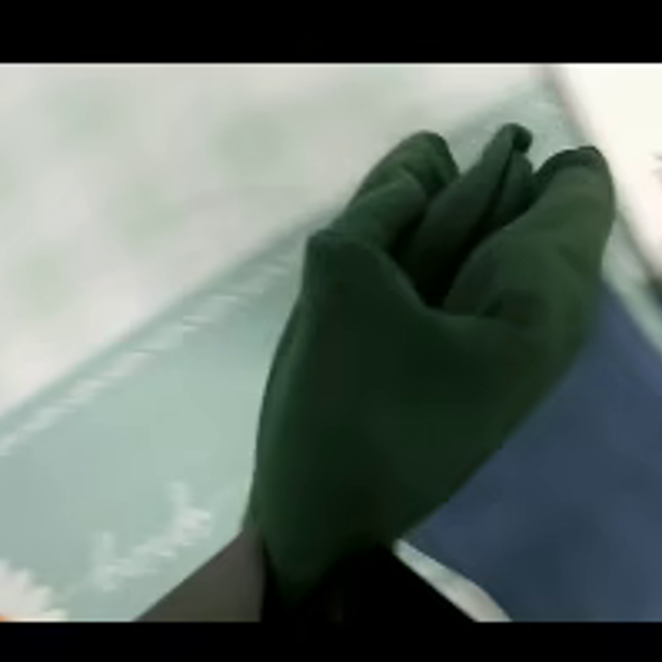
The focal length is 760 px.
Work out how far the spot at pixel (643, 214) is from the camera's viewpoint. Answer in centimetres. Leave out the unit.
47.7
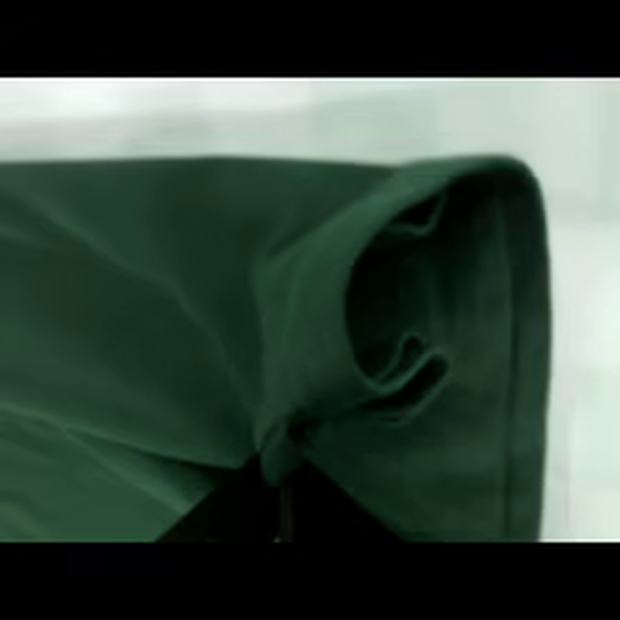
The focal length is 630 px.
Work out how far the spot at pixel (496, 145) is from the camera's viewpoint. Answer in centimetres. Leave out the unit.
16.7
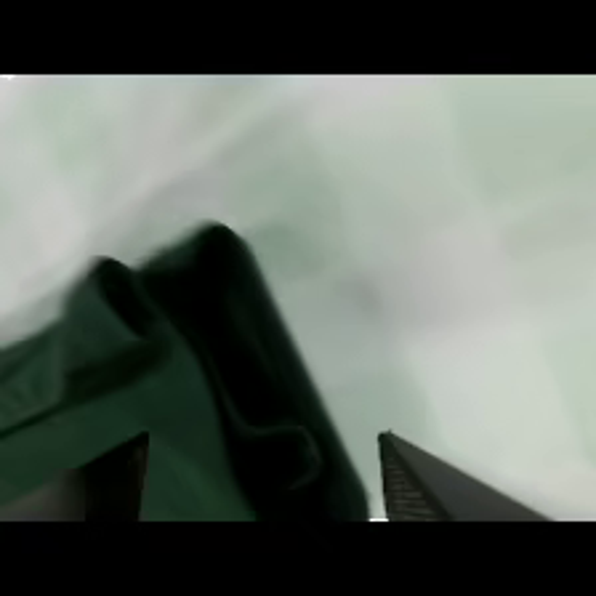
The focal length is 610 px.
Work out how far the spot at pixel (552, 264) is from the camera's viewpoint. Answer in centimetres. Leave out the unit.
15.9
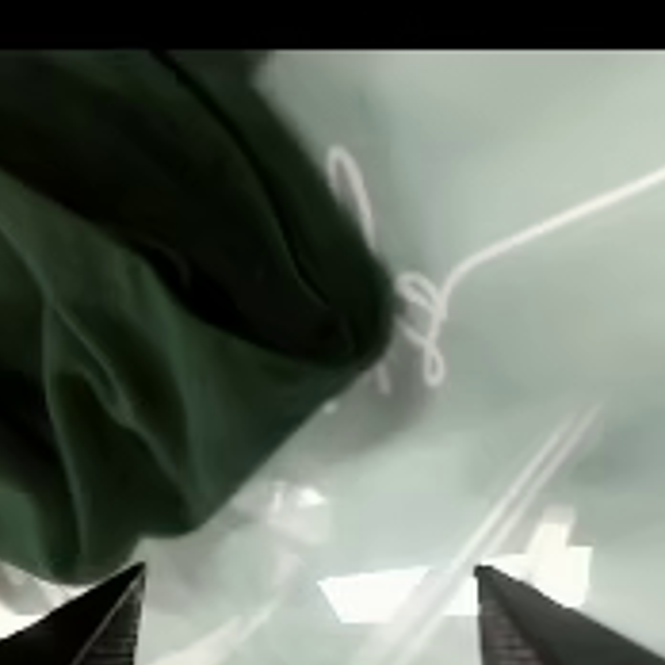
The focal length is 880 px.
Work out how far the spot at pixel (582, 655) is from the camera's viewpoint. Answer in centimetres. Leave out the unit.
14.2
